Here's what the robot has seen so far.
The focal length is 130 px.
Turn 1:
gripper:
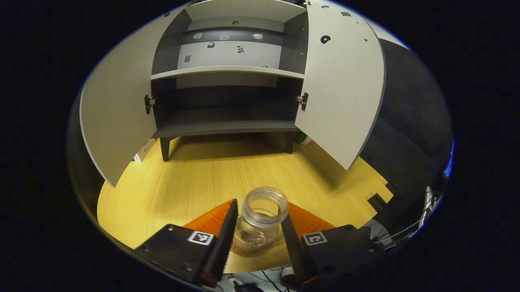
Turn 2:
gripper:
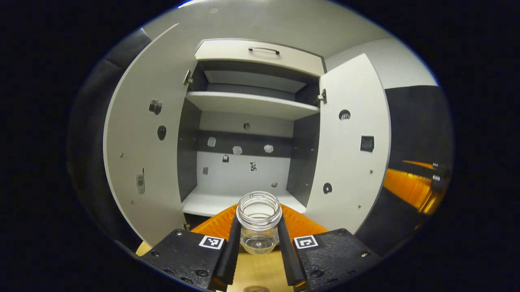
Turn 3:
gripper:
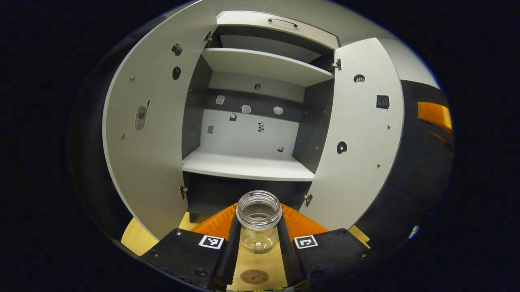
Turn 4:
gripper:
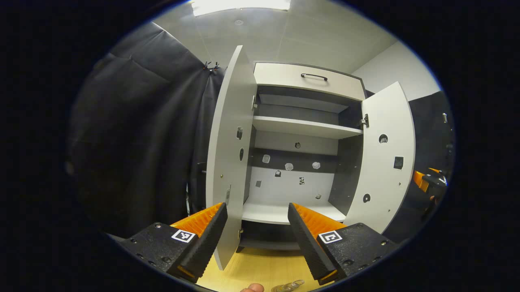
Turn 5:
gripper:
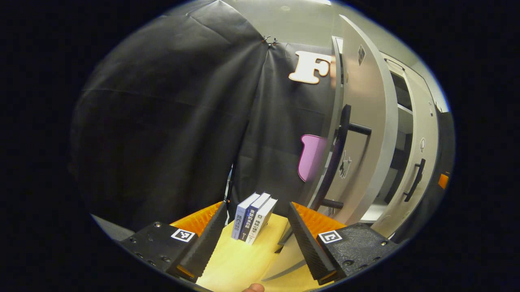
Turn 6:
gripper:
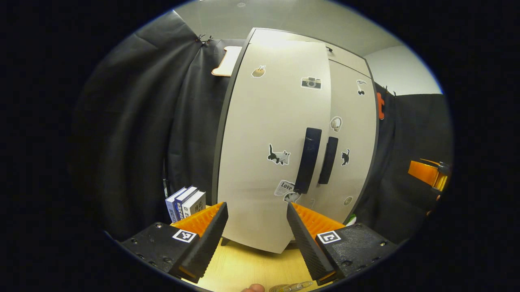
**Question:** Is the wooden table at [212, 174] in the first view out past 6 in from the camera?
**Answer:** yes

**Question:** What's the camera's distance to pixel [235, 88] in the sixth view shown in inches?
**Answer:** 11.7 in

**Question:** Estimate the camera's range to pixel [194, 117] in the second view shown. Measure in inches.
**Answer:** 18.7 in

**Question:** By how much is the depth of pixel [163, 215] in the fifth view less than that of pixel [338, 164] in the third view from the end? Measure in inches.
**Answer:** 11.4 in

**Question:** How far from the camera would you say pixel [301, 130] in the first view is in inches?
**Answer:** 14.7 in

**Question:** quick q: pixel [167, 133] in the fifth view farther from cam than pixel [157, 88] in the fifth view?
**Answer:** yes

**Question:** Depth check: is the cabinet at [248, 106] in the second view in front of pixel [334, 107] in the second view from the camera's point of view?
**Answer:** no

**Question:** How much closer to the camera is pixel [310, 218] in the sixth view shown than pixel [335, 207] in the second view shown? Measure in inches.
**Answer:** 6.4 in

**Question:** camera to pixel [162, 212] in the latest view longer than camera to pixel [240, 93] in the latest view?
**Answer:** yes

